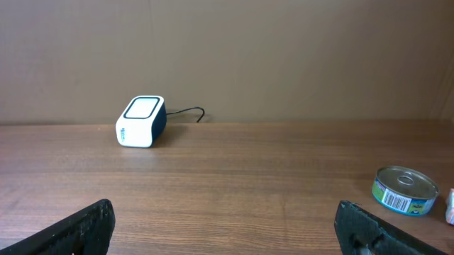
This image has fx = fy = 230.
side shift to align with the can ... 0.26 meters to the right.
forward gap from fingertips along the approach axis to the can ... 0.19 meters.
